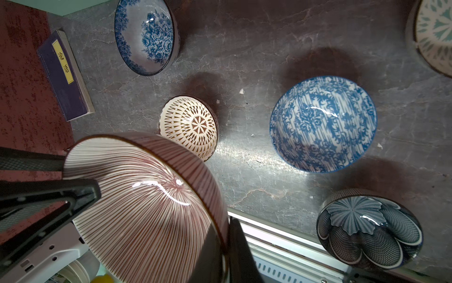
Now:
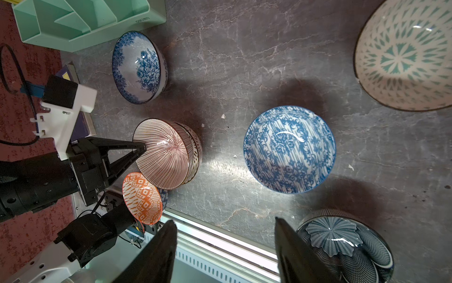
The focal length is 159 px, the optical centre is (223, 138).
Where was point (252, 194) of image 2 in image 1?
[269, 175]
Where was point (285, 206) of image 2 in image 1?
[304, 186]
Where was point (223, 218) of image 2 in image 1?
[237, 198]
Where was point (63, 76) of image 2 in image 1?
[53, 44]
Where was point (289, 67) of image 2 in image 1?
[323, 34]
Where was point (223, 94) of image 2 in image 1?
[243, 66]
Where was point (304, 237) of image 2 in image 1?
[324, 216]
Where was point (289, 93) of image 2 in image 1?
[320, 65]
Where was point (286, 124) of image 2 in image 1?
[315, 99]
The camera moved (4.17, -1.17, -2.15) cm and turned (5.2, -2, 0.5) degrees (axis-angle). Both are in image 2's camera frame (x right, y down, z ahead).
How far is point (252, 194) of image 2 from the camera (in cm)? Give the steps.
Match in image 1: (269, 175)
Lens distortion: small
With the camera's turn undone = (269, 175) rotated by (-5.2, 2, -0.5) degrees = (277, 191)
Shift in x = 277 - 252 = 25 px
Pixels from centre = 277 - 223 = 54 px
Depth = (focal length * move right - pixels from centre * move ahead) / shift = (159 * 4.17 - 54 * (-2.15)) / 25 = (663.03 - (-116.1)) / 25 = 779.13 / 25 = 31.2 cm
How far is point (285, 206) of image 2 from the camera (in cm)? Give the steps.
Match in image 1: (304, 186)
Lens distortion: small, but non-square pixels can throw off triangulation
Depth: about 29.3 cm
